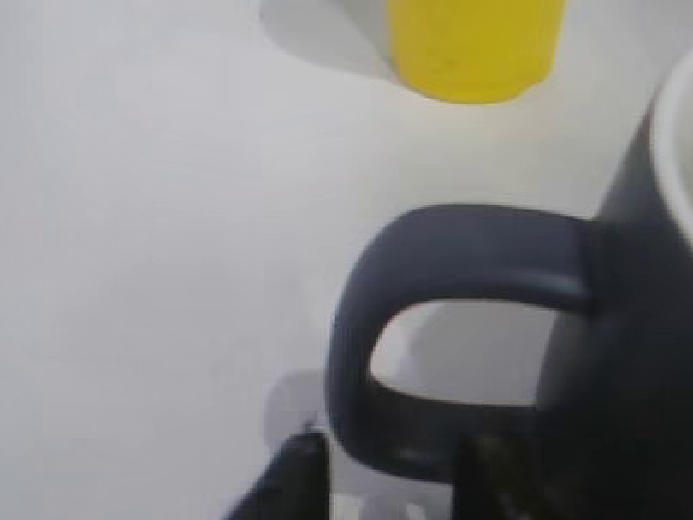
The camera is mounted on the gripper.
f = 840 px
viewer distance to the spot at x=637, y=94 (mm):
235
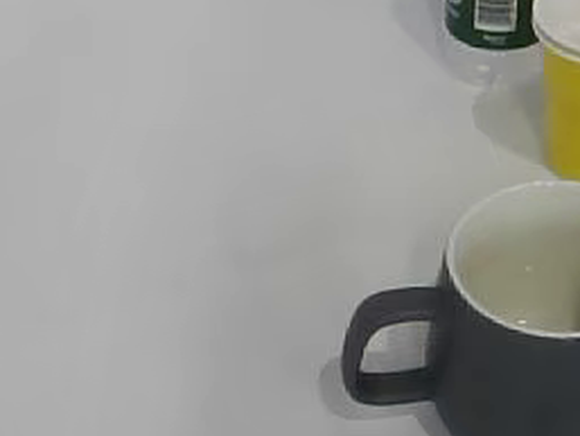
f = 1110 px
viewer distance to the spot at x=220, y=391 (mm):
448
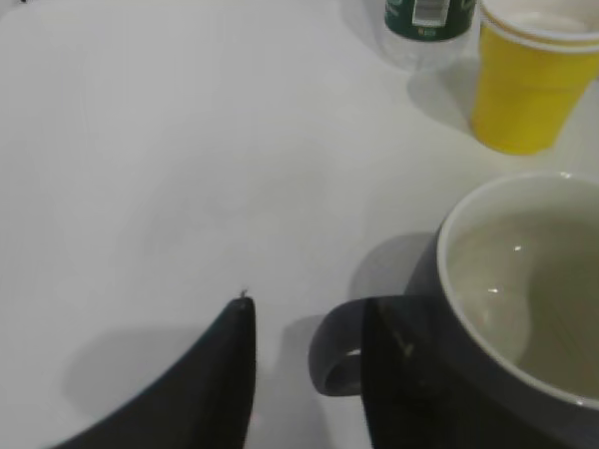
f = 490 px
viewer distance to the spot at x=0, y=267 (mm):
249
